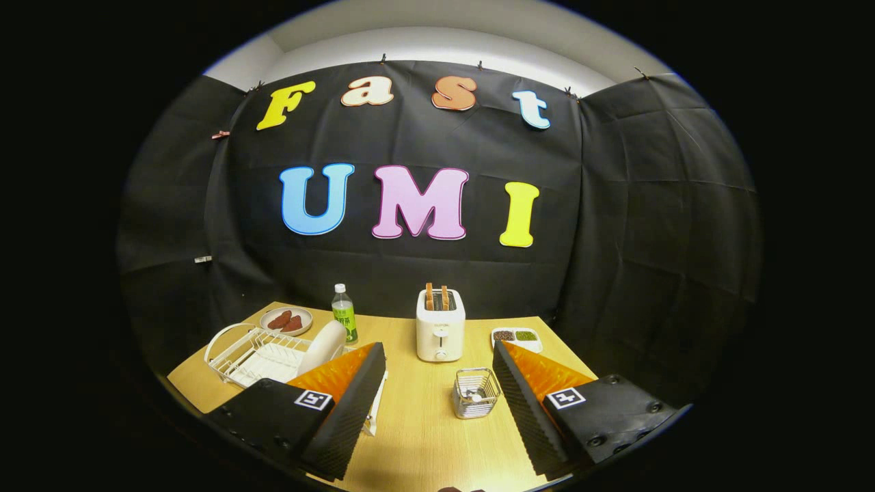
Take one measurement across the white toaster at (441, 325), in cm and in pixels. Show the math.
Physical size ≈ 11.1 cm
Opposite edges: (416, 325), (463, 325)
Apparent size = 463 - 416 = 47 px
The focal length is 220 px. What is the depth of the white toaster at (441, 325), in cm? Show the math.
Depth = focal length · physical size / apparent size = 220 · 11.1 / 47 = 52.0 cm
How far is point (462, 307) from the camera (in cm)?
55.5
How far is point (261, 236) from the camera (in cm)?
70.4
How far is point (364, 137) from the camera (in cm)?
70.3
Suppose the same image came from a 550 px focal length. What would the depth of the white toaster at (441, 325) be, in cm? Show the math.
Depth = focal length · physical size / apparent size = 550 · 11.1 / 47 = 129.9 cm
